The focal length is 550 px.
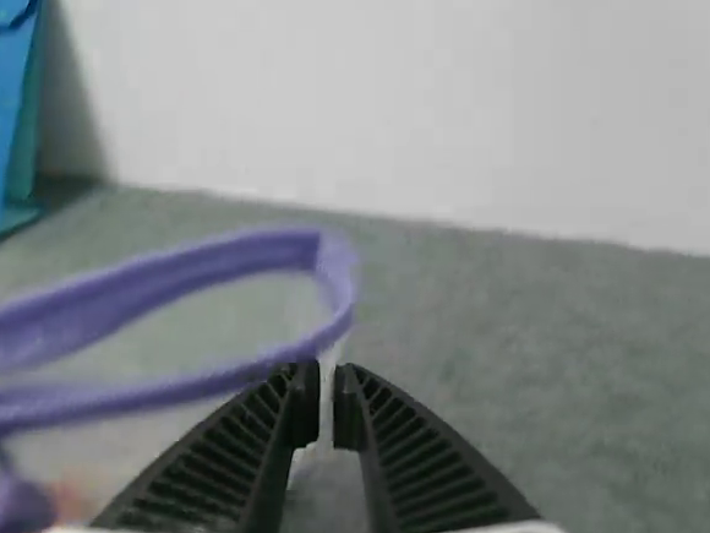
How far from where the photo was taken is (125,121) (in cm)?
58.7

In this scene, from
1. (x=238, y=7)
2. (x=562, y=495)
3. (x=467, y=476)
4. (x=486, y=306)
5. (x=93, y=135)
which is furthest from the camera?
(x=93, y=135)

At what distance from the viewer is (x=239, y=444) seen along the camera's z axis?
0.313 feet

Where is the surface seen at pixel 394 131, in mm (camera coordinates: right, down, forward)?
(37, -126, 515)

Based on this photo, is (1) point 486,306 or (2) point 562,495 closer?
(2) point 562,495

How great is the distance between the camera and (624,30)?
0.423 meters

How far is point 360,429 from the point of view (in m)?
0.109

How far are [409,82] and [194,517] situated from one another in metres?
0.460

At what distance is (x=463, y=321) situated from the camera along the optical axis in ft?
1.398

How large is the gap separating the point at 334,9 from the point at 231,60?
0.368ft

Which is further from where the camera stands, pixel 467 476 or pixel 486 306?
pixel 486 306

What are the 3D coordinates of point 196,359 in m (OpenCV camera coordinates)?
(-0.111, 0.065, 0.391)

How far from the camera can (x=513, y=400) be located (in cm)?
36.2

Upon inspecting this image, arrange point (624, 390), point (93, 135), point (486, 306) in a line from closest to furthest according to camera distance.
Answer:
1. point (624, 390)
2. point (486, 306)
3. point (93, 135)

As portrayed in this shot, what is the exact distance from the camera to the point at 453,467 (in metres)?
0.090

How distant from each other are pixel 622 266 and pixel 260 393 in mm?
454

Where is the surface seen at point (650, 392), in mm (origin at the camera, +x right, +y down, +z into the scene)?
(197, 84, 365)

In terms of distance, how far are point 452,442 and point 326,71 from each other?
0.459 m

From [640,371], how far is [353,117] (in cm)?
32.3

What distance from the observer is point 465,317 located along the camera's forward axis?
1.407 ft

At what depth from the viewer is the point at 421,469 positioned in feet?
0.298

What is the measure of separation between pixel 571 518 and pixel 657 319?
0.201m

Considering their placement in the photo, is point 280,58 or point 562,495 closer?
point 562,495
